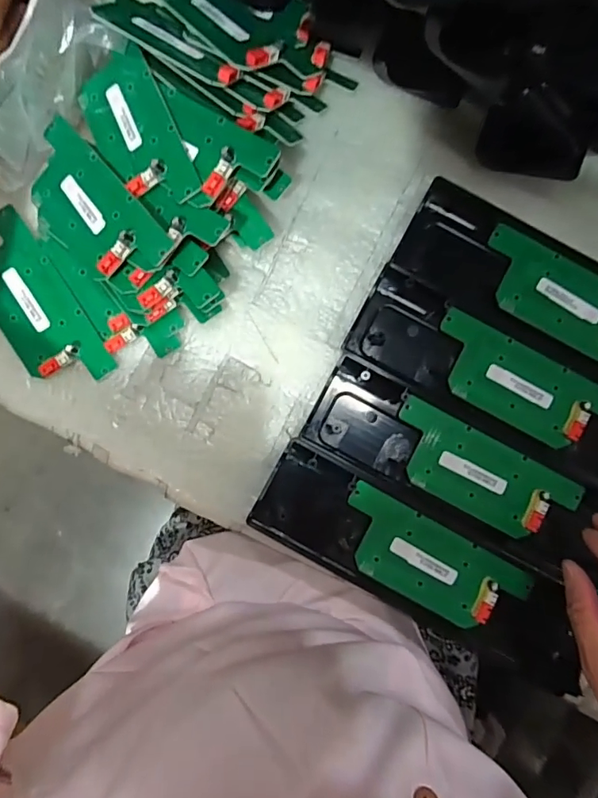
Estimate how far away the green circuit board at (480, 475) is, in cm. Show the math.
Endpoints: (399, 412), (577, 508)
True size ~ 14.0 cm
Size in the image = sqrt((577 - 399)**2 + (508 - 412)**2) = 202 px
Focal length ~ 480 px
Distance = focal length * true size / size in the image = 480 * 14.0 / 202 = 33.3 cm
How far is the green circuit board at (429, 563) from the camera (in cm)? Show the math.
Endpoints: (348, 497), (527, 598)
True size ~ 14.0 cm
Size in the image = sqrt((527 - 348)**2 + (598 - 497)**2) = 206 px
Distance = focal length * true size / size in the image = 480 * 14.0 / 206 = 32.6 cm
